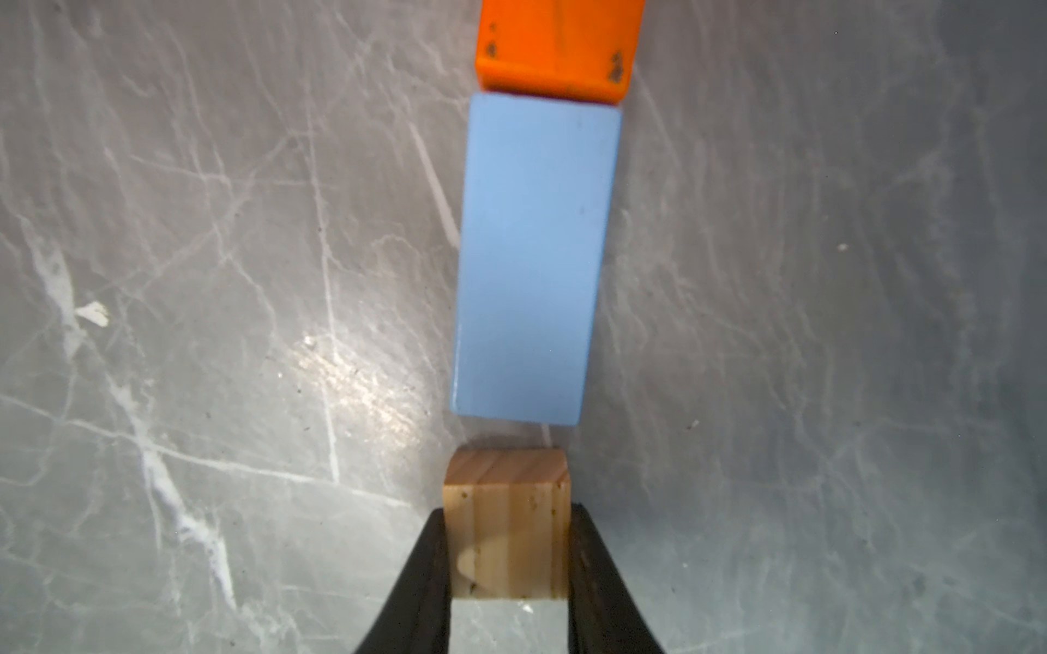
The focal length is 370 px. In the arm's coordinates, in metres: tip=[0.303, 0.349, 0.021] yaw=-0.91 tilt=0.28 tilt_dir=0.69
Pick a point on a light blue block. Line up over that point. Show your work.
Light blue block: at (533, 254)
Going straight down, the gripper lands at: (514, 528)
Offset right in the picture ~ 0.003 m
Offset up in the picture ~ 0.066 m
Picture right, in the arm's axes = (cos(yaw), sin(yaw)) = (cos(-0.91), sin(-0.91)) = (0.614, -0.790)
Picture up, in the arm's axes = (-sin(yaw), cos(yaw)) = (0.790, 0.614)
Move = offset right * picture right + offset up * picture up = 0.003 * (0.614, -0.790) + 0.066 * (0.790, 0.614) = (0.054, 0.038) m
New position = tip + move = (0.303, 0.349) + (0.054, 0.038) = (0.357, 0.387) m
Distance to move = sqrt(0.054**2 + 0.038**2) = 0.066 m
Lined up to begin with (within 0.02 m)? 0.066 >= 0.02, so no
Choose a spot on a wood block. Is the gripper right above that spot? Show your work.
Wood block: at (506, 486)
Going straight down, the gripper lands at: (514, 528)
Offset right in the picture ~ -0.002 m
Offset up in the picture ~ 0.017 m
Picture right, in the arm's axes = (cos(yaw), sin(yaw)) = (cos(-0.91), sin(-0.91)) = (0.614, -0.790)
Picture up, in the arm's axes = (-sin(yaw), cos(yaw)) = (0.790, 0.614)
Move = offset right * picture right + offset up * picture up = -0.002 * (0.614, -0.790) + 0.017 * (0.790, 0.614) = (0.012, 0.012) m
New position = tip + move = (0.303, 0.349) + (0.012, 0.012) = (0.315, 0.361) m
Distance to move = sqrt(0.012**2 + 0.012**2) = 0.017 m
Lined up (within 0.02 m)? 0.017 < 0.02, so yes
